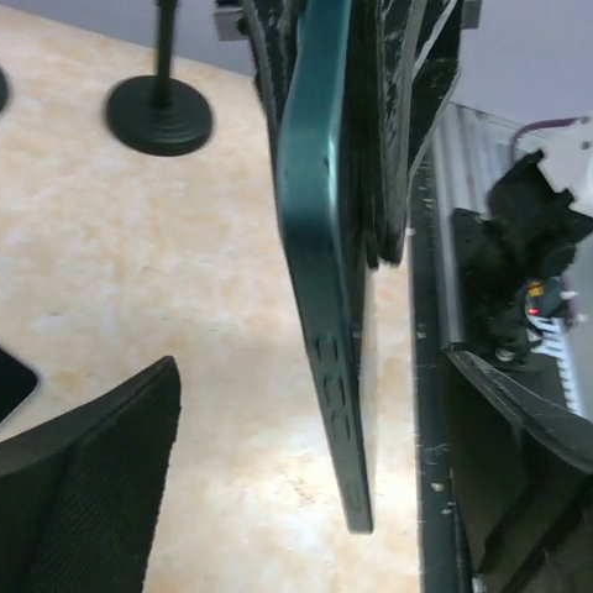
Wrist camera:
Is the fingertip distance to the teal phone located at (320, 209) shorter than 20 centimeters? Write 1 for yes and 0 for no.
1
